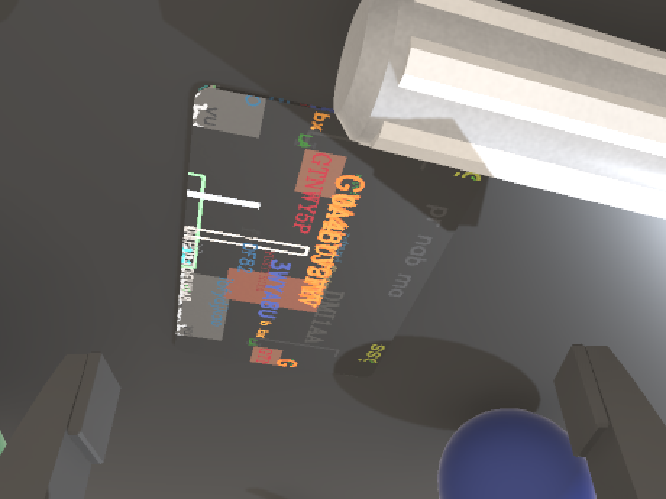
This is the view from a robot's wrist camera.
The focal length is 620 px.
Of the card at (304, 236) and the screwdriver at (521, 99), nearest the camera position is the screwdriver.
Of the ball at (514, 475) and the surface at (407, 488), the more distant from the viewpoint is the surface at (407, 488).
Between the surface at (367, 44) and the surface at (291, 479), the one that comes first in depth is the surface at (367, 44).
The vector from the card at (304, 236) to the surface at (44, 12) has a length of 6.2 cm.
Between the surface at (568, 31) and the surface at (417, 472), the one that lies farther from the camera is the surface at (417, 472).
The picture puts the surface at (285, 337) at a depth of 15.9 cm.
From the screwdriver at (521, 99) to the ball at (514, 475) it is 11.4 cm.
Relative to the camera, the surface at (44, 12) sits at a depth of 9.4 cm.
